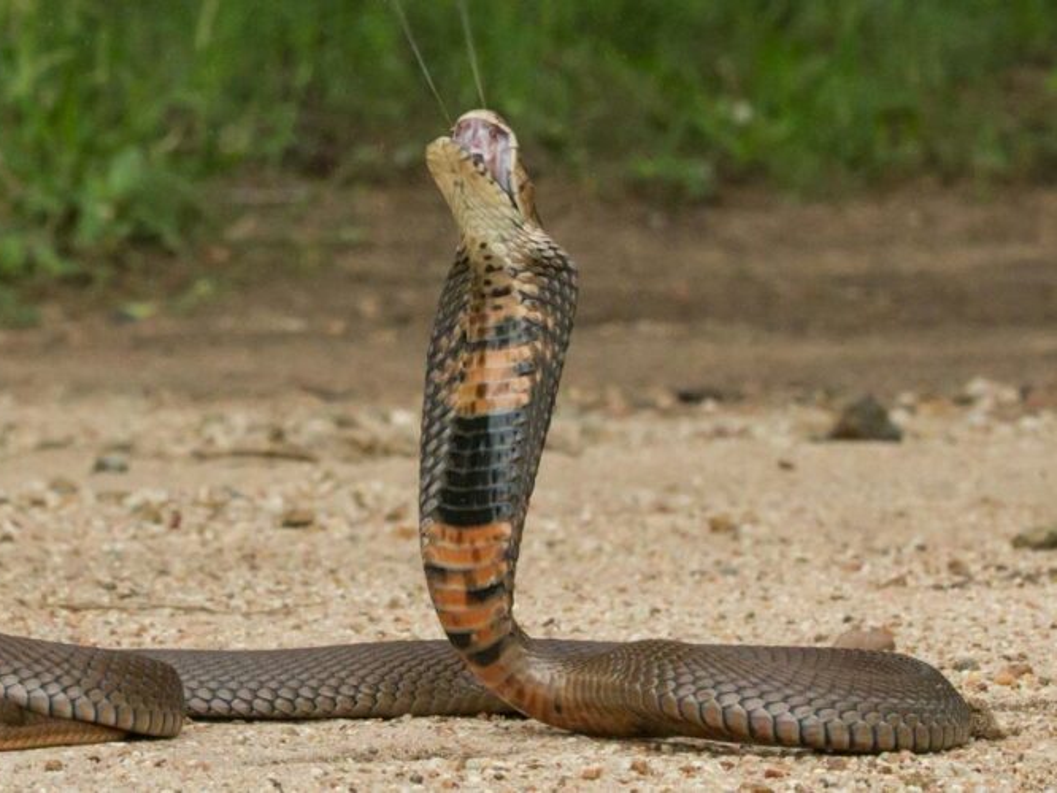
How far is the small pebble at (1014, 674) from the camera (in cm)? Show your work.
Endpoints: (996, 684), (1027, 662)
Real span ≈ 7.6 cm
Apparent span = √((1027 - 996)² + (684 - 662)²) = 38 px
Focal length ≈ 2440 px
Distance from the camera = focal length × real span / apparent span = 2440 × 7.6 / 38 = 488.0 cm
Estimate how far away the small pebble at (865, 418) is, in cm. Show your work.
Endpoints: (827, 432), (903, 434)
Real span ≈ 26.8 cm
Apparent span = √((903 - 827)² + (434 - 432)²) = 76 px
Distance from the camera = focal length × real span / apparent span = 2440 × 26.8 / 76 = 860.4 cm
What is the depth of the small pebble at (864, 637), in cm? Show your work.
Endpoints: (834, 639), (895, 643)
Real span ≈ 13.3 cm
Apparent span = √((895 - 834)² + (643 - 639)²) = 61 px
Distance from the camera = focal length × real span / apparent span = 2440 × 13.3 / 61 = 532.0 cm
